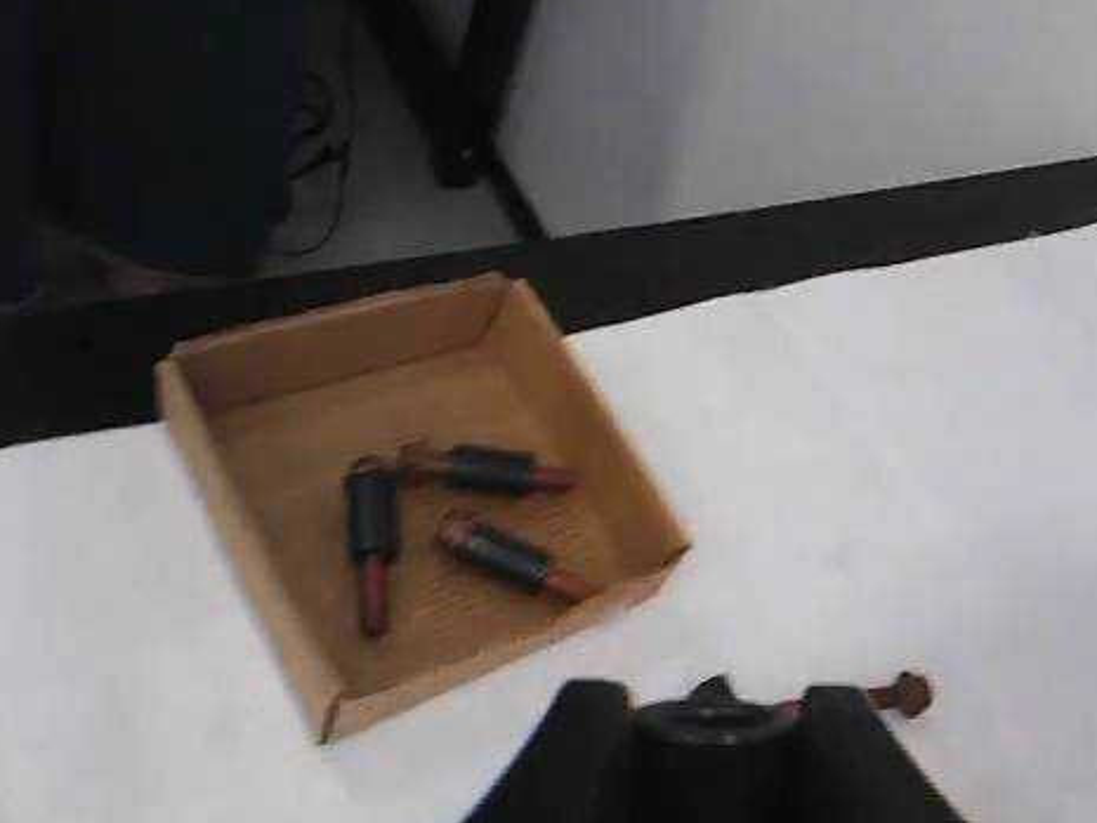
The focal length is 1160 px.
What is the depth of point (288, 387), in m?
0.49
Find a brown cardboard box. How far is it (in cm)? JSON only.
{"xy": [277, 404], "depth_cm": 49.7}
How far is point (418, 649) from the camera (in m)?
0.47
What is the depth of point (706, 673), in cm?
51.0
